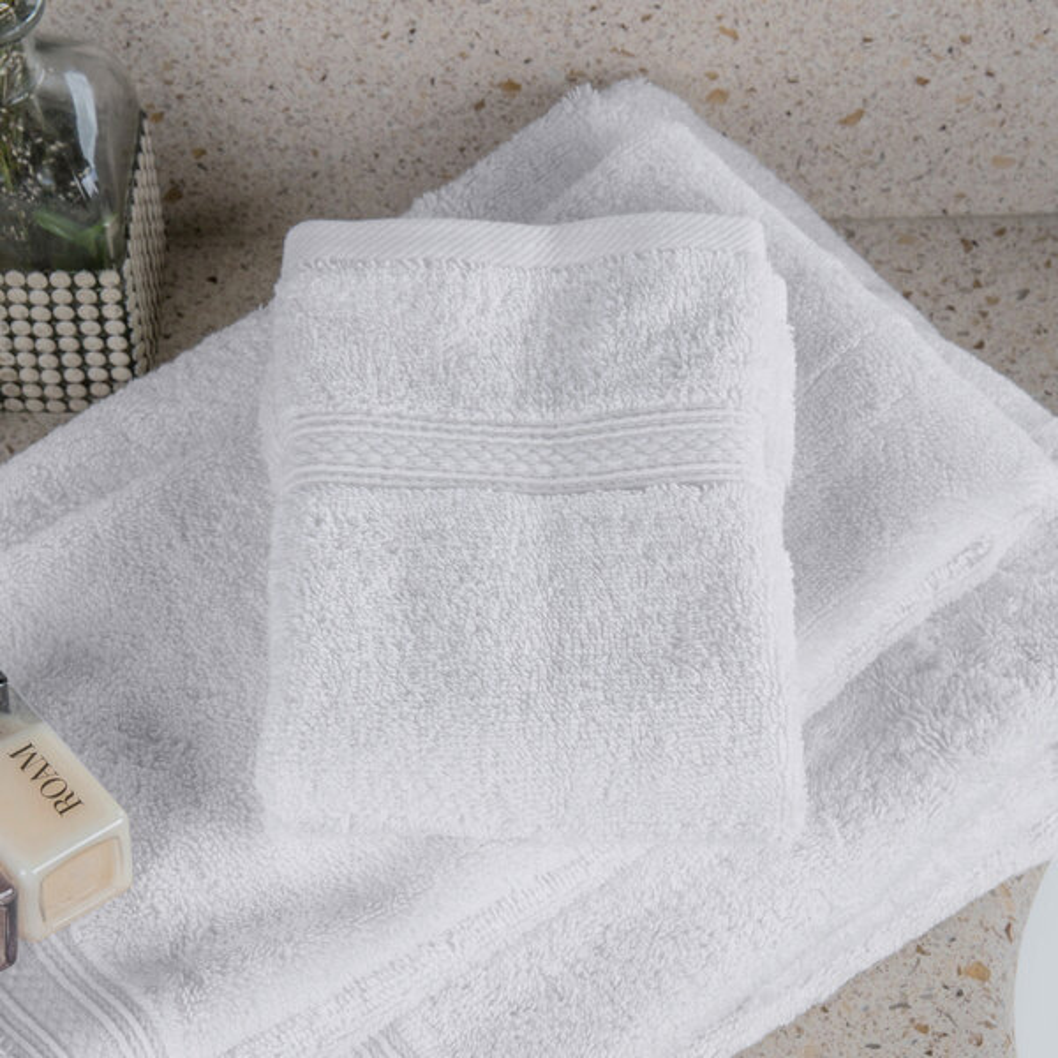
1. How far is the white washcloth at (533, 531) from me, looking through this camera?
By my estimate, the white washcloth at (533, 531) is 23.1 inches from the camera.
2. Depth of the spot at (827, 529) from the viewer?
The camera sees the spot at (827, 529) at a depth of 25.0 inches.
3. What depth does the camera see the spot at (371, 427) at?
The scene depth at the spot at (371, 427) is 23.6 inches.
